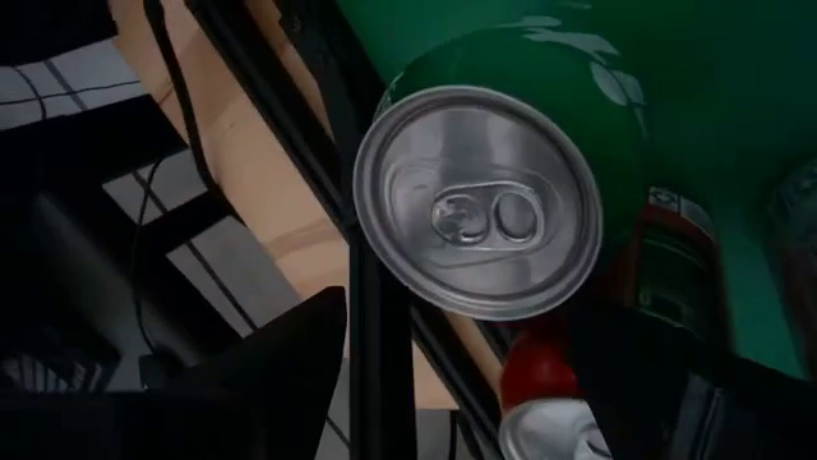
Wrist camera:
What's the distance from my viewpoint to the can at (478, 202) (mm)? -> 84 mm
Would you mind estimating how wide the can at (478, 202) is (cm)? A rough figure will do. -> 5 cm
